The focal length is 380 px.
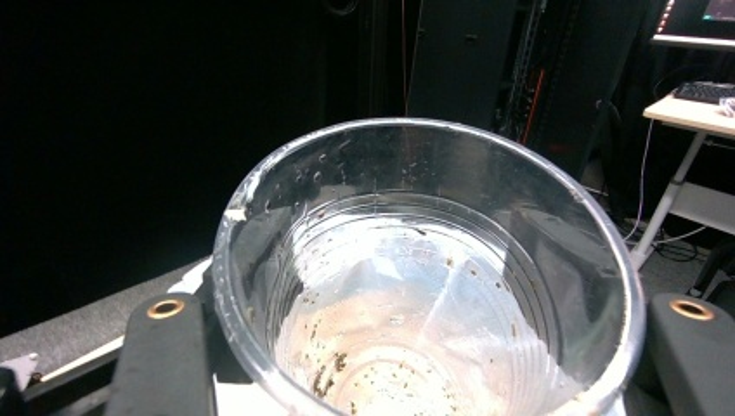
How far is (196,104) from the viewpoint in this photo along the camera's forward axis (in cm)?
108.1

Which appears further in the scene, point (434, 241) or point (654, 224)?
point (654, 224)

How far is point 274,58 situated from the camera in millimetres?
1208

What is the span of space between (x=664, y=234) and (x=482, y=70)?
120.3 centimetres

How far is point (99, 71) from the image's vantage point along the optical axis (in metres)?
0.886

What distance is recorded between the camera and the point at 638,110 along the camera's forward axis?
166.1cm

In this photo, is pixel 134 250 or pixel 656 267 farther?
pixel 656 267

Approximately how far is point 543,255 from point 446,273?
53 millimetres

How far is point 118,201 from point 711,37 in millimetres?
1987

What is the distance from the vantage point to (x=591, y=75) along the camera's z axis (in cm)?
155.1

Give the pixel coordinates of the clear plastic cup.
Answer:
(425, 286)

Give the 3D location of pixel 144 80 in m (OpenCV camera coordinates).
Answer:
(-0.570, -0.326, 0.960)

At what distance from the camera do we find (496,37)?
4.797 feet

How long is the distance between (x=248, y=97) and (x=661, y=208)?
1.728 m

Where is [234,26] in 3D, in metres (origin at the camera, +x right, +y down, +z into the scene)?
(-0.378, -0.518, 1.074)

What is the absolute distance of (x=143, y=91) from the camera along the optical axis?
967 mm

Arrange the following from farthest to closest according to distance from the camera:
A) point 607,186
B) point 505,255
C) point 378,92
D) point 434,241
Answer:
point 607,186 > point 378,92 > point 434,241 > point 505,255

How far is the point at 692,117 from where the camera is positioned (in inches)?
45.37
